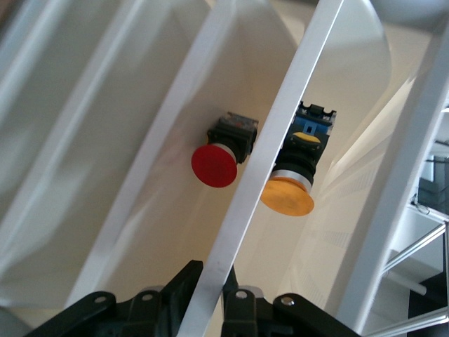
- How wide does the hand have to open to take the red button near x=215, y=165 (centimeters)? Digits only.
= 3.5
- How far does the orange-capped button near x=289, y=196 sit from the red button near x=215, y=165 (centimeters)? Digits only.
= 6.2
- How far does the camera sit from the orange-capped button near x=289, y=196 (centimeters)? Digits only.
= 19.4
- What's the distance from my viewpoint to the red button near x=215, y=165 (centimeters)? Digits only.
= 21.5
